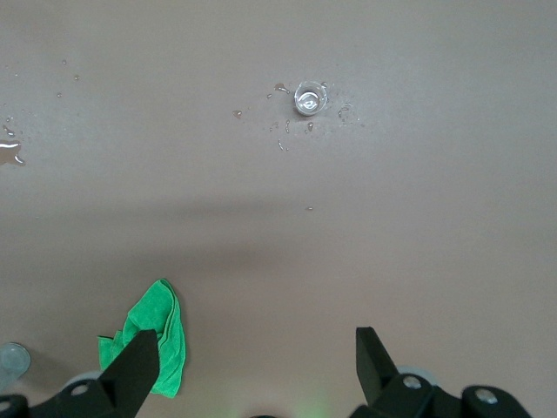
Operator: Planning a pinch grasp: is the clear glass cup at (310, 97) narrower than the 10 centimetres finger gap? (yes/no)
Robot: yes
